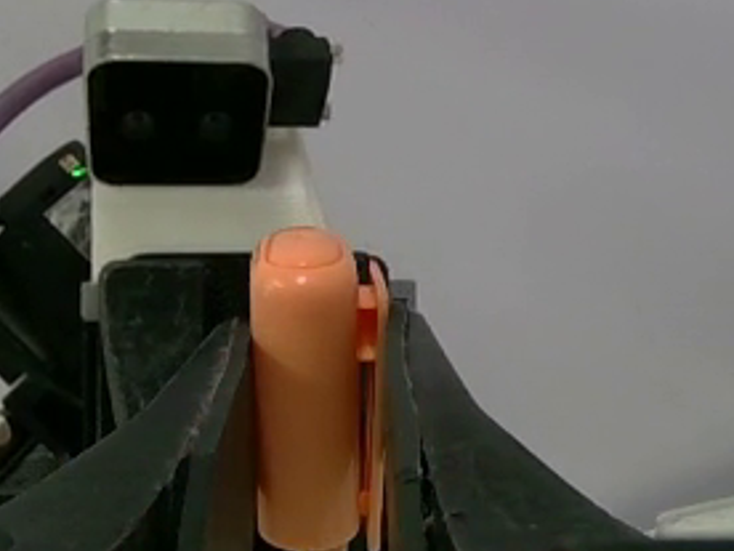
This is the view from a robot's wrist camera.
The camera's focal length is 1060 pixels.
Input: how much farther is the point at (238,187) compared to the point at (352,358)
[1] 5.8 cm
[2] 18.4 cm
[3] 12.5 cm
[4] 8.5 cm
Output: [3]
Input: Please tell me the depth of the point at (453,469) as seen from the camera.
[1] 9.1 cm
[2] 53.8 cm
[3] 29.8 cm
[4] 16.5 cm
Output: [1]
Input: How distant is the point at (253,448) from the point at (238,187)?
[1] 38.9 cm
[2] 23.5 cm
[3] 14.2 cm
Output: [3]
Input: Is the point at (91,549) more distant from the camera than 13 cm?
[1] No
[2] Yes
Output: [1]
